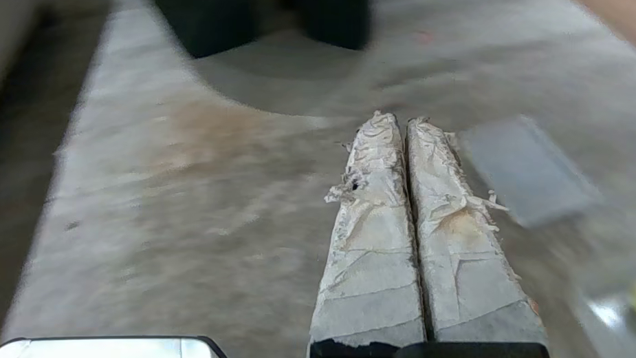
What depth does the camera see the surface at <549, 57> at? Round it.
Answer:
115 centimeters
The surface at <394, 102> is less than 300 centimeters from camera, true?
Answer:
yes
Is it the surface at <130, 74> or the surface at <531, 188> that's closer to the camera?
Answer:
the surface at <531, 188>
